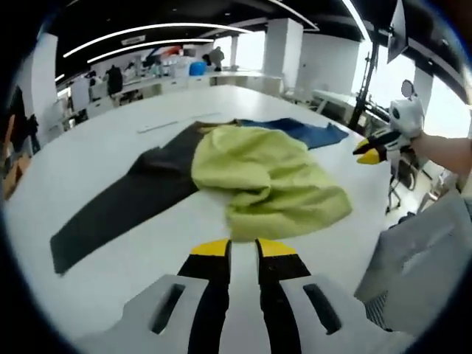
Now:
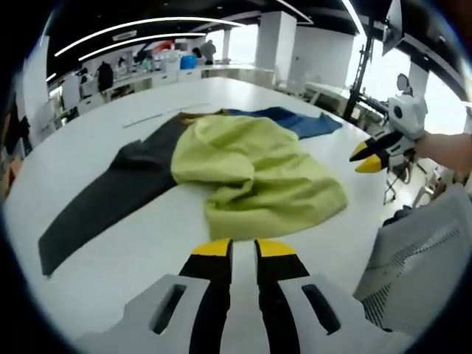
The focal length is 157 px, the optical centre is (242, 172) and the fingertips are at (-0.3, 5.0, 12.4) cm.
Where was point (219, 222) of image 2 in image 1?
[239, 225]
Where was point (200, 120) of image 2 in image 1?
[216, 130]
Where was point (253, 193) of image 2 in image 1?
[269, 199]
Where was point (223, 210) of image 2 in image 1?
[242, 214]
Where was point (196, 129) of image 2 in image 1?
[213, 138]
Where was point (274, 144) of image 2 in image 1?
[286, 155]
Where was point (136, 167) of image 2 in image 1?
[156, 172]
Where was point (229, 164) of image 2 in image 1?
[247, 172]
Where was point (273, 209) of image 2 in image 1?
[286, 213]
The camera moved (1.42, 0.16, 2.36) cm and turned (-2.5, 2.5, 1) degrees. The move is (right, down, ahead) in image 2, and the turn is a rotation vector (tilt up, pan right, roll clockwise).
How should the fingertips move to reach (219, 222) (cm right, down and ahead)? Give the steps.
Same point in image 1: (239, 225)
Lens distortion: too large to triangulate
Depth ≈ 15.6 cm
Right of the camera ≈ -2.4 cm
Down from the camera ≈ 5.2 cm
From the fingertips = (right, down, depth) - fingertips = (-2.4, 5.2, 15.6) - (-0.3, 5.0, 12.4) = (-2.1, 0.2, 3.2) cm
Between the fingers? no
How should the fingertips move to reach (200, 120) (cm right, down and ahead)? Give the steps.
Same point in image 1: (216, 130)
Lens distortion: small
Corrected for the turn = (216, 130) rotated by (2.5, -2.5, -1) degrees = (208, 123)
Disparity in x = 208 - 200 = 8 px, too small to triangulate
Depth ≈ 30.6 cm
Right of the camera ≈ -8.7 cm
Down from the camera ≈ -10.9 cm
From the fingertips = (right, down, depth) - fingertips = (-8.7, -10.9, 30.6) - (-0.3, 5.0, 12.4) = (-8.4, -15.9, 18.2) cm
Between the fingers? no
